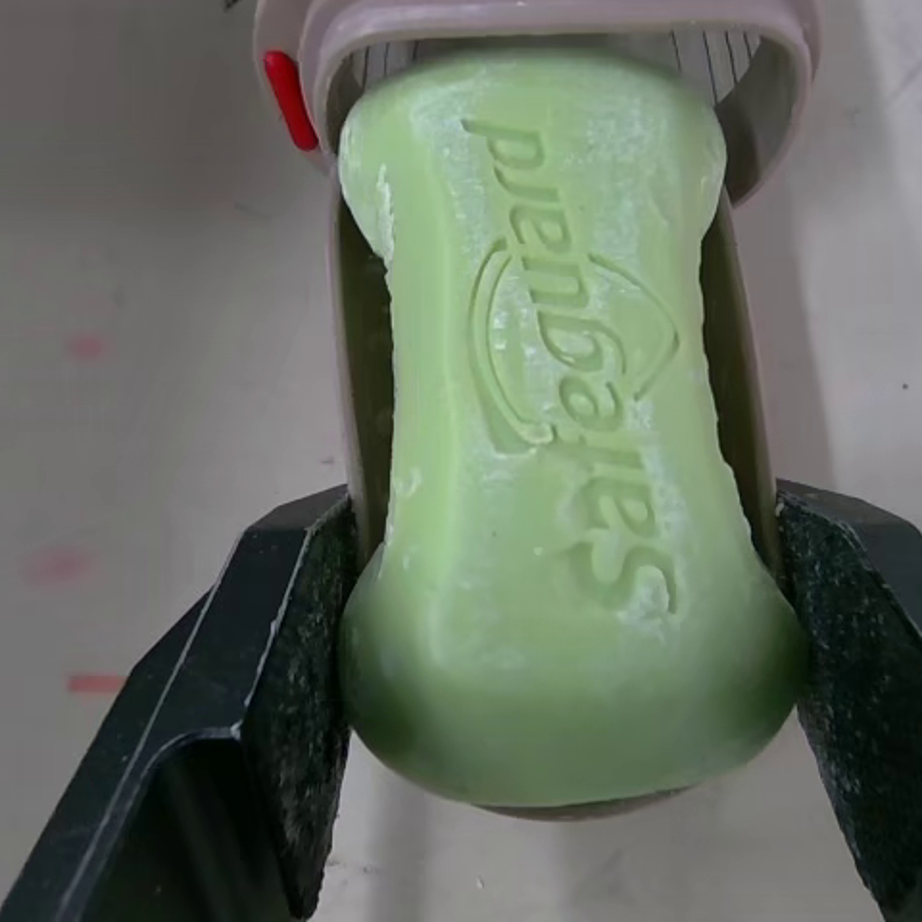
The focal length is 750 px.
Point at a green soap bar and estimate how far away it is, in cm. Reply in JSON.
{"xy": [569, 632], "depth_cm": 7.1}
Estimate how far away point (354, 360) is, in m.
0.09
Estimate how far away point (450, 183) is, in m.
0.08
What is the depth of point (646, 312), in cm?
8.2
